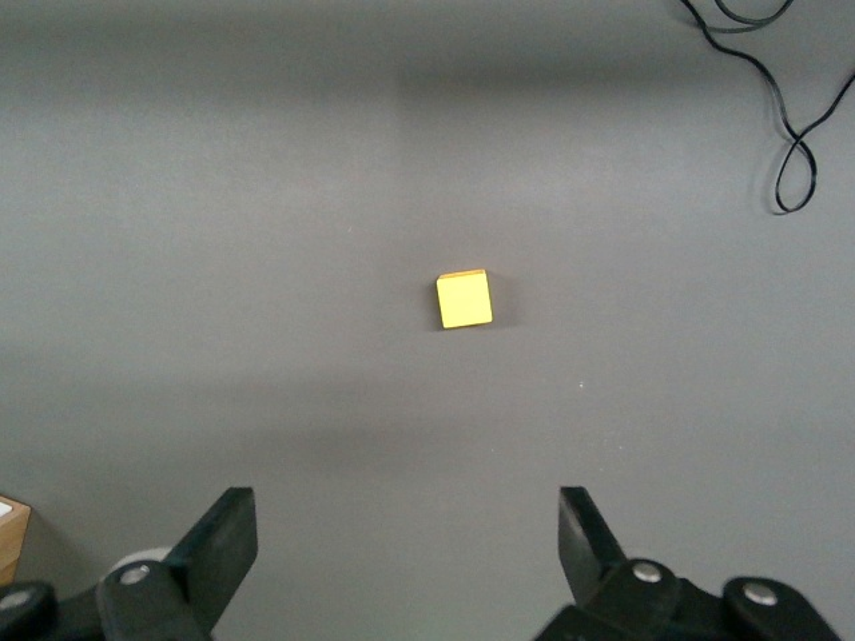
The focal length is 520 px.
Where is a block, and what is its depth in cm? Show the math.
Pixel: (464, 290)
Endpoints: (460, 273), (468, 324)
Span in pixels = √((468 − 460)² + (324 − 273)²) = 52 px
True span ≈ 5.2 cm
Distance = focal length × true span / span in pixels = 520 × 5.2 / 52 = 52.0 cm
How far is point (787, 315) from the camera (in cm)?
54.9
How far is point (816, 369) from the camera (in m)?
0.557
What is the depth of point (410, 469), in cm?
61.0
